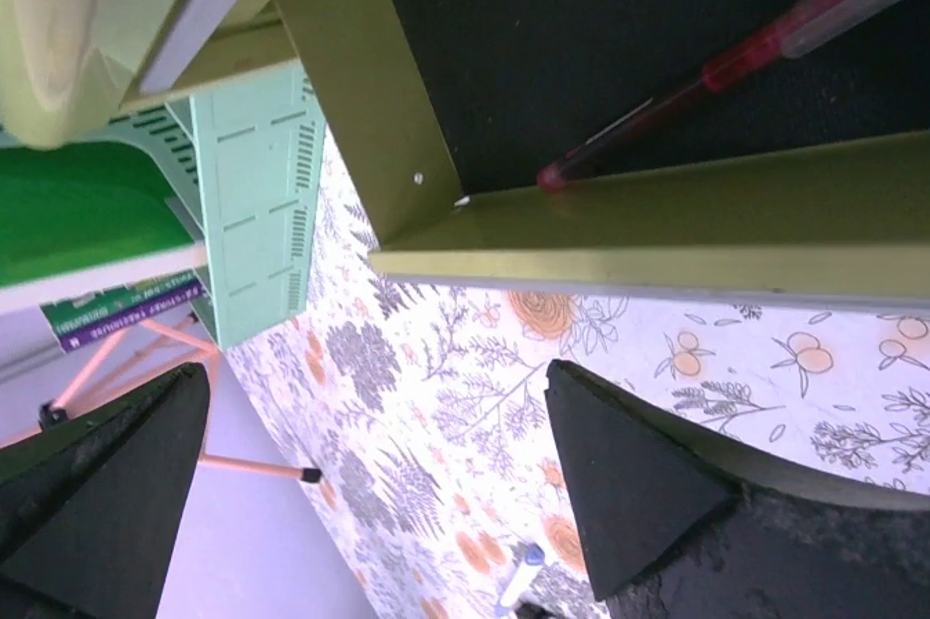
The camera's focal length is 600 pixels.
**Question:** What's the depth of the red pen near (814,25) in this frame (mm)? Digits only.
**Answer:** 133

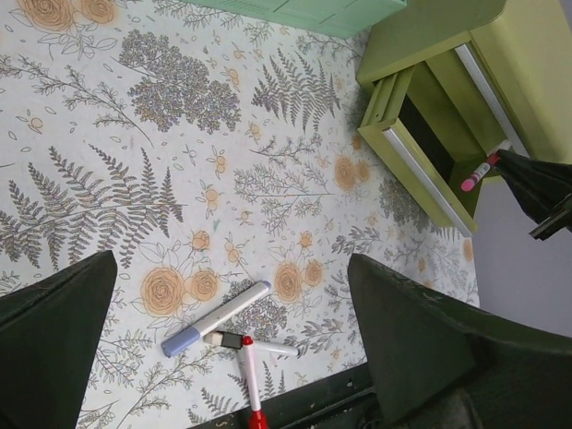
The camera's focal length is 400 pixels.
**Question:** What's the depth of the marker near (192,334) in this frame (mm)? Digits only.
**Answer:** 328

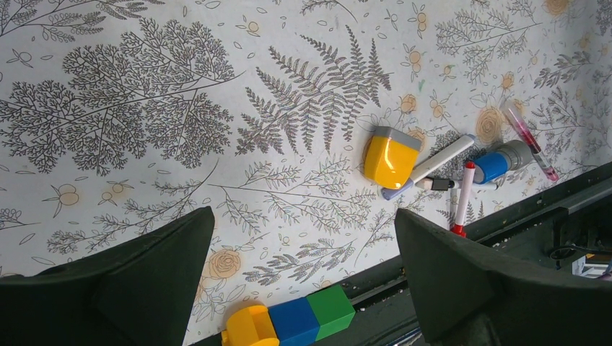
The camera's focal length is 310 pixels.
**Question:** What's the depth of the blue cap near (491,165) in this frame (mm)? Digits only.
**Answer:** 327

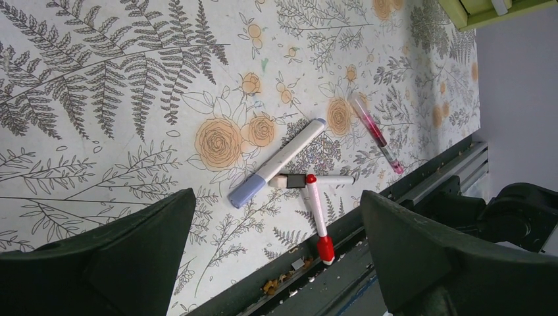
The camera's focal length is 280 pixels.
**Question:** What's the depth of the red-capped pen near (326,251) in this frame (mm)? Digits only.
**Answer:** 294

